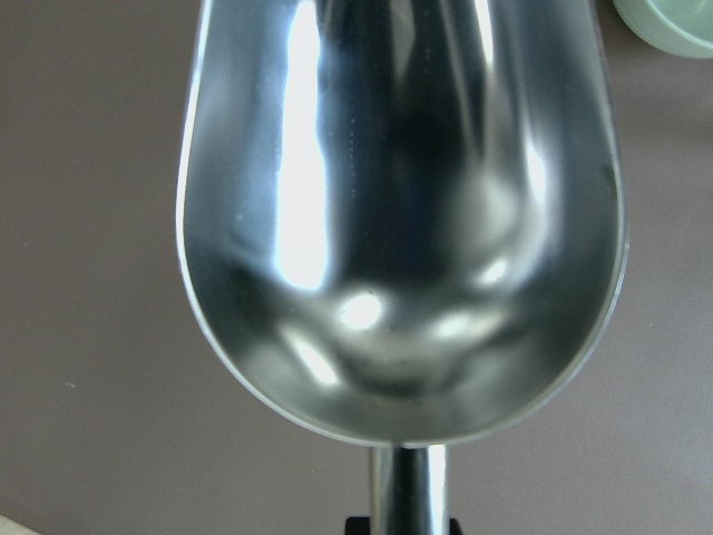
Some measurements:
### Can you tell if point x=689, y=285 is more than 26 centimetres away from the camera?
yes

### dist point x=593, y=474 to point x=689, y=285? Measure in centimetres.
About 14.4 centimetres, straight-line.

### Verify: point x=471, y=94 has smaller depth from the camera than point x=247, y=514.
yes

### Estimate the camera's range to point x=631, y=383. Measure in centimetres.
35.0 centimetres from the camera.

